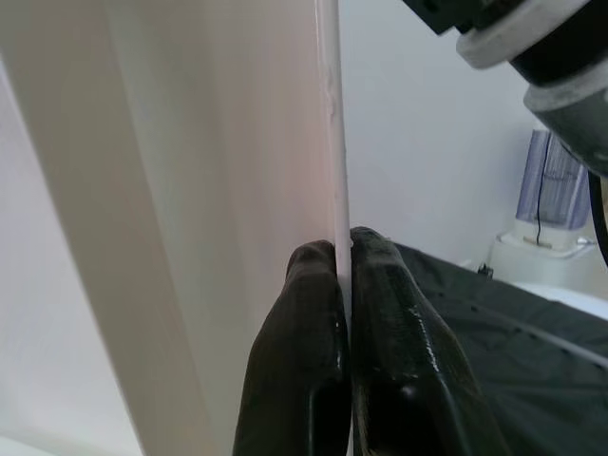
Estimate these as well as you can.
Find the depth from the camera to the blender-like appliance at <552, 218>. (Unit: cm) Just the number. 89.9
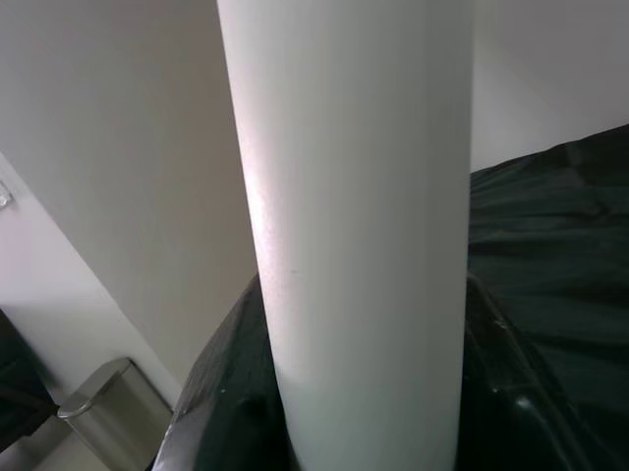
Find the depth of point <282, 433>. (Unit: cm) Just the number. 6.1
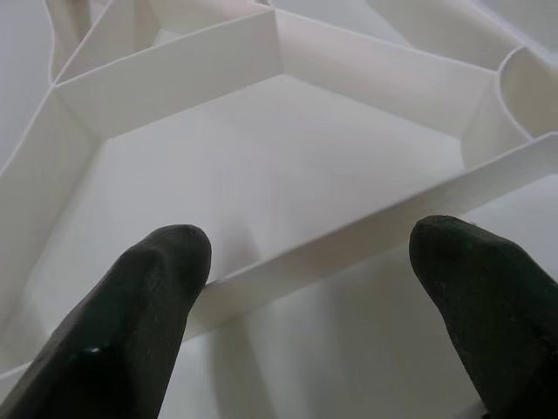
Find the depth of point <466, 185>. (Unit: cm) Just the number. 12.3
